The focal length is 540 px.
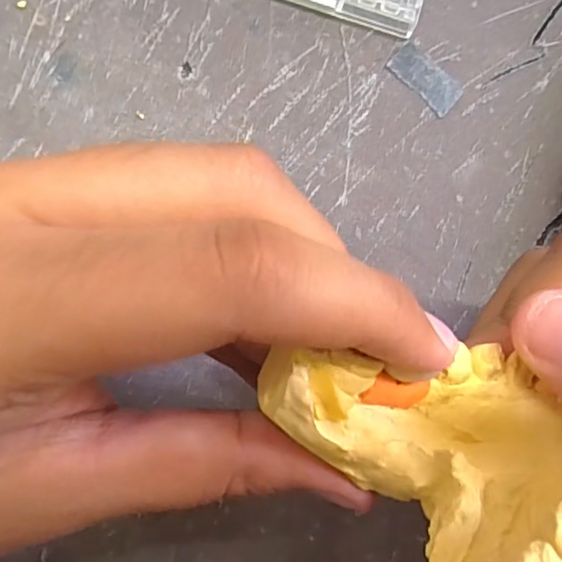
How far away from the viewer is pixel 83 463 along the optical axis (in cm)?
8.8

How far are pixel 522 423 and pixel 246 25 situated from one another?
0.130 meters

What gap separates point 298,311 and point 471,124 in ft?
0.395

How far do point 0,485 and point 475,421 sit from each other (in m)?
0.081

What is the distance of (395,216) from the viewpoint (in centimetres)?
16.2

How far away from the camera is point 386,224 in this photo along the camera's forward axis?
162 mm

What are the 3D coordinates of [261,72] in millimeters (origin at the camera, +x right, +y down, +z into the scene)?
(-6, -61, 159)

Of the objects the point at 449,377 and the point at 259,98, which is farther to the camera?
the point at 259,98

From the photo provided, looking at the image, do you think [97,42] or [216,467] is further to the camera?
[97,42]

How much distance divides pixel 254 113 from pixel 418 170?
52 millimetres

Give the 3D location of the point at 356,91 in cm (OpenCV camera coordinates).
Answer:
(2.2, -5.6, 16.1)

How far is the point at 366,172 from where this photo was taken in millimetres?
161

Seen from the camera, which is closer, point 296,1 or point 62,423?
point 62,423

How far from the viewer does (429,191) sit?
0.533 feet

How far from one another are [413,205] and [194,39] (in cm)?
8.0

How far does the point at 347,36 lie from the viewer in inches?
6.34

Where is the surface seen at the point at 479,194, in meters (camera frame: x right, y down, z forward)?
(0.060, -0.026, 0.163)

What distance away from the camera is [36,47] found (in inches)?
6.09

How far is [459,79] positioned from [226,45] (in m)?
0.071

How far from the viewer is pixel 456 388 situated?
98 millimetres

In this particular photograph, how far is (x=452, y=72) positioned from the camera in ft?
0.536
